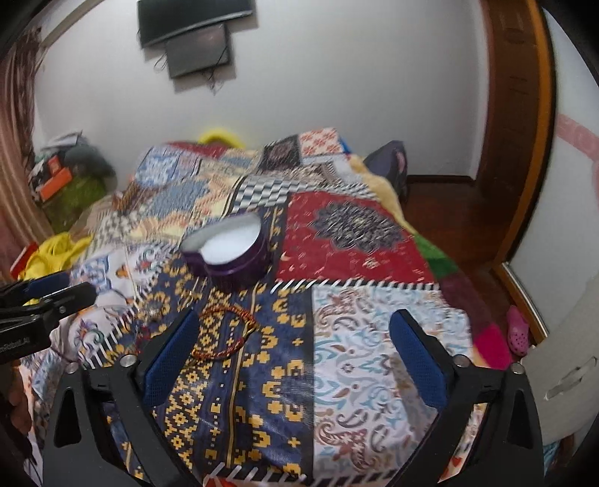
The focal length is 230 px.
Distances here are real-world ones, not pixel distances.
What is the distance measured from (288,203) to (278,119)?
1216 millimetres

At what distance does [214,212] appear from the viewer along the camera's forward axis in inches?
13.58

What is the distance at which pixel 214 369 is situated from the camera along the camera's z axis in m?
0.147

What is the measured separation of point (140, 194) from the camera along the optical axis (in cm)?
54.1

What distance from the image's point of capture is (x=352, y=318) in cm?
16.2

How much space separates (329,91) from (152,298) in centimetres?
145.5

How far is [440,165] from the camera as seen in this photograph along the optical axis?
4.985 ft

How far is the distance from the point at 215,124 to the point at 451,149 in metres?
1.793

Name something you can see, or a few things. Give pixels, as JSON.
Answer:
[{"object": "wooden door", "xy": [517, 112]}]

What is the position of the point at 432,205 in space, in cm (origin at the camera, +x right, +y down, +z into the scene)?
(99.8, -29.8, 140.2)

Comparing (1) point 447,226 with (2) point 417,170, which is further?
(2) point 417,170

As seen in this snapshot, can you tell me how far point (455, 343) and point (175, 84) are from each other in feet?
5.493

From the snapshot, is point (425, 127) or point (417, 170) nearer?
point (425, 127)

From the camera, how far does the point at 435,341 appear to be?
74mm

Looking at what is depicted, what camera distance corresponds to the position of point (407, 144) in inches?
55.60

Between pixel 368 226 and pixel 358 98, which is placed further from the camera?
pixel 358 98

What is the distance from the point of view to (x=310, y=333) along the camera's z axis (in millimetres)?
160

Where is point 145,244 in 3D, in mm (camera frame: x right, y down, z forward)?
(-214, -5, 292)
